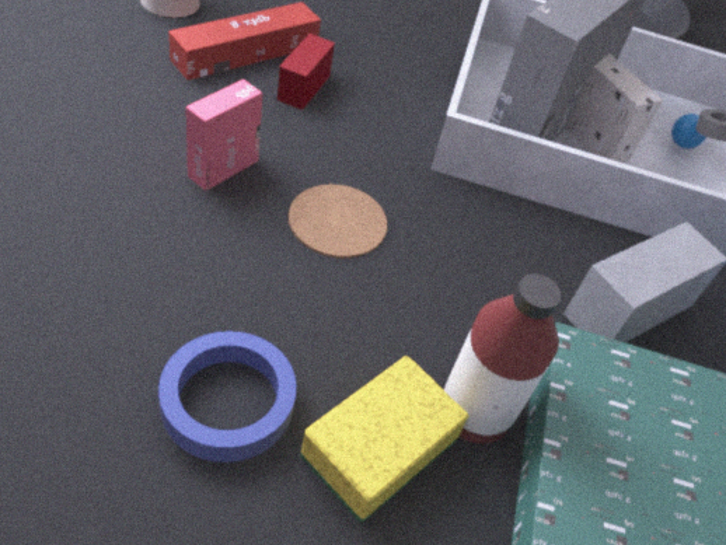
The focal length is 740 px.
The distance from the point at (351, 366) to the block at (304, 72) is 35.5 cm.
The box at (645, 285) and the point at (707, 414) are 12.3 cm apart.
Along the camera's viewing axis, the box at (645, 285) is 65.0 cm out.
